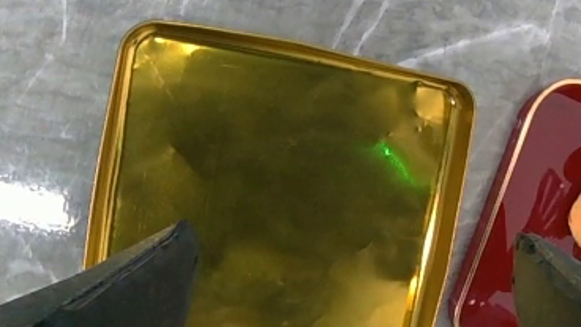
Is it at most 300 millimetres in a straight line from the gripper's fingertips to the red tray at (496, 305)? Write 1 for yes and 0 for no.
1
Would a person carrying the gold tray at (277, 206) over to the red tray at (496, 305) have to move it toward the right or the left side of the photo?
right
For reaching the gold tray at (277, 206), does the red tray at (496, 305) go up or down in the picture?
up
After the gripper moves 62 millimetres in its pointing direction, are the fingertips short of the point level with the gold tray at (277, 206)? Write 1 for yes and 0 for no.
1
